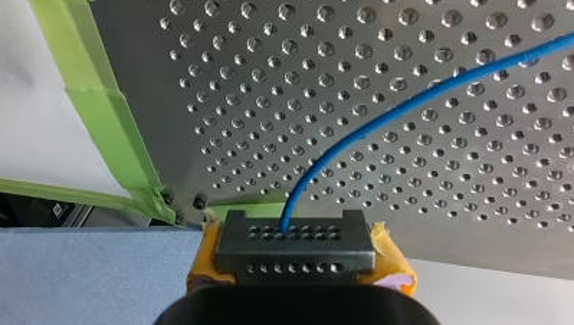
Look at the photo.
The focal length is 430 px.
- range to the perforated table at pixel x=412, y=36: 0.222 metres.
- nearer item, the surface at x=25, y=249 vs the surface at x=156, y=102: The surface at x=156, y=102.
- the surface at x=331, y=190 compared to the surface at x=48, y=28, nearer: The surface at x=48, y=28.
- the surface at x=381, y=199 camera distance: 0.322 metres.
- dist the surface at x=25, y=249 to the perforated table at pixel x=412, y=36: 0.412 metres.
